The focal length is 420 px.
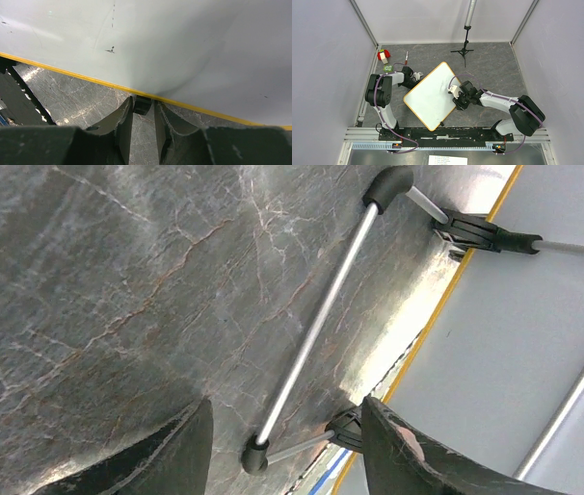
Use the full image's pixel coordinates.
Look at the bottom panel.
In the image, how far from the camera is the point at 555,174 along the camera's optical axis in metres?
0.243

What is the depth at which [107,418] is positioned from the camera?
4.42 inches

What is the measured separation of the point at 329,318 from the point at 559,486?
4.98 inches

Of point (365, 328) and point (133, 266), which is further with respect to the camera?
point (365, 328)

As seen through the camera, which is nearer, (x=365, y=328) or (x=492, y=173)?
(x=365, y=328)

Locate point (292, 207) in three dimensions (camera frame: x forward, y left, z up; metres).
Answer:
(0.133, 0.000, 0.039)

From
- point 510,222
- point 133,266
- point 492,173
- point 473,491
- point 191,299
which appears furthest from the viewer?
point 492,173

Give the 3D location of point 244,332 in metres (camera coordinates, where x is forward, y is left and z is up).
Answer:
(0.147, 0.017, -0.001)

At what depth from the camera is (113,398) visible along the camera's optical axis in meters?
0.110

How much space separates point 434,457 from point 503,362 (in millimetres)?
158

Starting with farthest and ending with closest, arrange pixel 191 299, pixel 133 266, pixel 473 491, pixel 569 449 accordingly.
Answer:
pixel 569 449, pixel 191 299, pixel 133 266, pixel 473 491

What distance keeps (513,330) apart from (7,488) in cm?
23.1

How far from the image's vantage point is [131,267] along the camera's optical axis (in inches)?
3.71

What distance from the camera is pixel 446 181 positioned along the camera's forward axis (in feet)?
0.783

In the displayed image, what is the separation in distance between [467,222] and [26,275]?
247 millimetres

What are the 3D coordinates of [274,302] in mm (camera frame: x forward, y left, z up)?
(153, 7, 10)

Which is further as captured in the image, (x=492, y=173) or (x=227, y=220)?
(x=492, y=173)

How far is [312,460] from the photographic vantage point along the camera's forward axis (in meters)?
0.326

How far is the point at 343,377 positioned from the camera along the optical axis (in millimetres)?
272

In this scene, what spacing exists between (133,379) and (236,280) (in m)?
0.042

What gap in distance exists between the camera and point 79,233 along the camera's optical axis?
3.18 inches

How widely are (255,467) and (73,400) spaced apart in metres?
0.130

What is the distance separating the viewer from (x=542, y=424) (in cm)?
19.4
